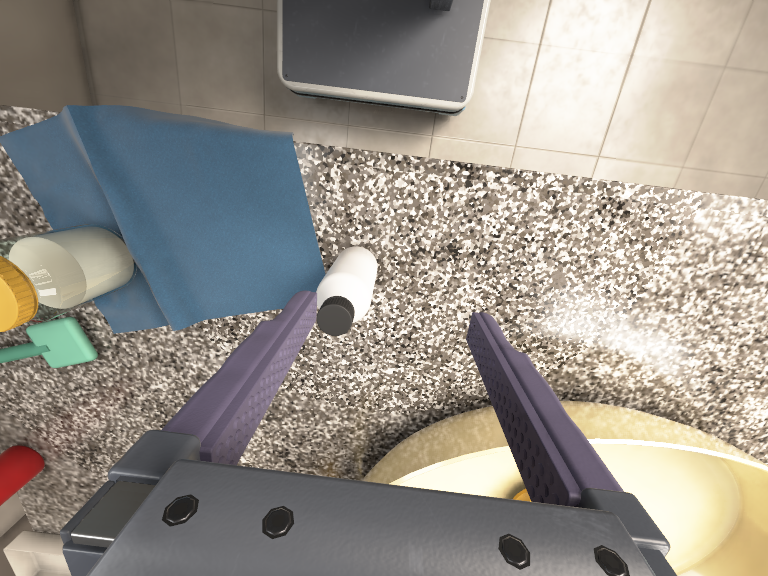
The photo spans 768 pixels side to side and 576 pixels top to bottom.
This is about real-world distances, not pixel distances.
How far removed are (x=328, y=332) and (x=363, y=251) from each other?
14.5 centimetres

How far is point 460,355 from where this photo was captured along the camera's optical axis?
453 millimetres

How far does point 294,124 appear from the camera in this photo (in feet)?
3.688

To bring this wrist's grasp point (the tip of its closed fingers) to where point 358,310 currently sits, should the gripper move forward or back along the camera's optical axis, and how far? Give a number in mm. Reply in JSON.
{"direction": "forward", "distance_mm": 123}

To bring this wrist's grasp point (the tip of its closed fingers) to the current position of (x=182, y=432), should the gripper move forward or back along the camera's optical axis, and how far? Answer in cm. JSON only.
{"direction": "back", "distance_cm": 9.4}

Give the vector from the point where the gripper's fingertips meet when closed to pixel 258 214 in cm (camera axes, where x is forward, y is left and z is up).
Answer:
(22.5, 16.1, 10.7)

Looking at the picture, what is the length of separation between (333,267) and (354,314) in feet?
0.228

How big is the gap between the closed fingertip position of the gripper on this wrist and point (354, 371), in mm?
325

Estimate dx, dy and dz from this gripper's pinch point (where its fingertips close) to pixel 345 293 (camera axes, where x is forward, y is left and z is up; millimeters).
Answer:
(114, 39, 10)

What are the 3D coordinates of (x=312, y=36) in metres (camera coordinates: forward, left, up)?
(0.848, 0.193, 0.677)

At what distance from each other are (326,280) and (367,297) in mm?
42

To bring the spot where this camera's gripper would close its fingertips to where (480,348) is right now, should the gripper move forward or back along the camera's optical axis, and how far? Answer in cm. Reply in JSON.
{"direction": "back", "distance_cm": 2.5}

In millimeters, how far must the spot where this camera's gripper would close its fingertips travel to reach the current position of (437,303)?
267

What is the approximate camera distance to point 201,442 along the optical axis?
73 millimetres

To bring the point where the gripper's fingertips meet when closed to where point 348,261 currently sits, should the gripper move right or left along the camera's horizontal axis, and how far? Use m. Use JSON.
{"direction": "left", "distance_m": 0.042}

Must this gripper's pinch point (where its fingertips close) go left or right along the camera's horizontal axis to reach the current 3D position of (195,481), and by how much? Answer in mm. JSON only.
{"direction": "left", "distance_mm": 37}

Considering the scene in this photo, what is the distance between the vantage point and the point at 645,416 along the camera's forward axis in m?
0.409

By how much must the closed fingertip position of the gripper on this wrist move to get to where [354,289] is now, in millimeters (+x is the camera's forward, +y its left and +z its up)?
(121, 32, 14)

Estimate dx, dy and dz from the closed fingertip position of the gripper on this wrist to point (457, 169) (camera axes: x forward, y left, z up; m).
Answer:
(0.198, -0.081, 0.153)

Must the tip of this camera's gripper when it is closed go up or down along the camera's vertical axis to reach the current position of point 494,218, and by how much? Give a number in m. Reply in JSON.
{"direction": "up", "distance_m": 0.100}
